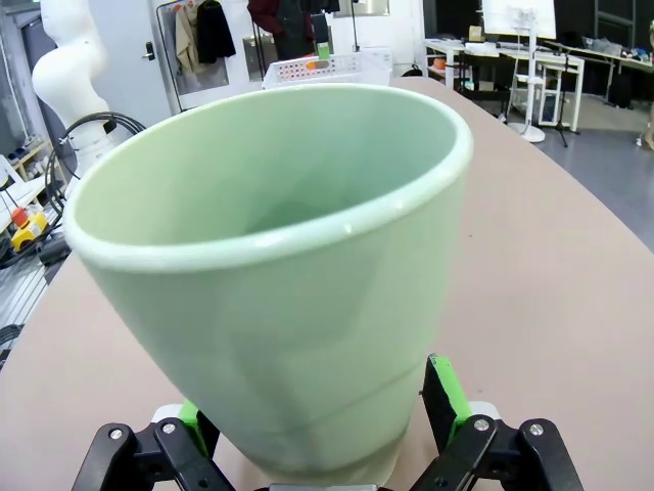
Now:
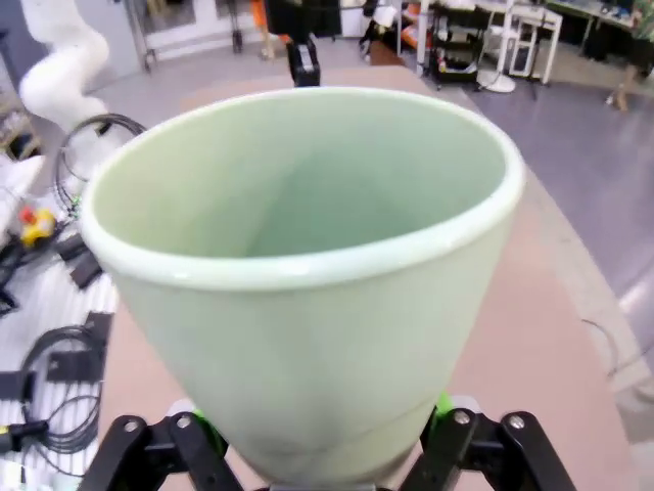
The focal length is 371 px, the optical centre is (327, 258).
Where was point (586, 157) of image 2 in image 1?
[622, 197]
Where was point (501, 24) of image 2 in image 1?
[526, 71]
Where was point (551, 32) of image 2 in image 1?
[575, 77]
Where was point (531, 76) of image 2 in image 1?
[560, 125]
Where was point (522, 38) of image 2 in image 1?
[548, 86]
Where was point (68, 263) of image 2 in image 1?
[48, 268]
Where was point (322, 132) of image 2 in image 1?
moved
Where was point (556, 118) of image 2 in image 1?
[588, 163]
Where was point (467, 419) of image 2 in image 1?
on the gripper
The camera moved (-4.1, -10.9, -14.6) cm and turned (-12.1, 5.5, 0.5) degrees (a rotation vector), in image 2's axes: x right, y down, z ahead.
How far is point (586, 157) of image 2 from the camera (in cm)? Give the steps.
In image 1: (622, 197)
Lens distortion: too large to triangulate
Estimated depth: about 201.4 cm
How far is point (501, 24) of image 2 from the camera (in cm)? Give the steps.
In image 1: (526, 71)
Lens distortion: too large to triangulate
Estimated depth: about 232.6 cm
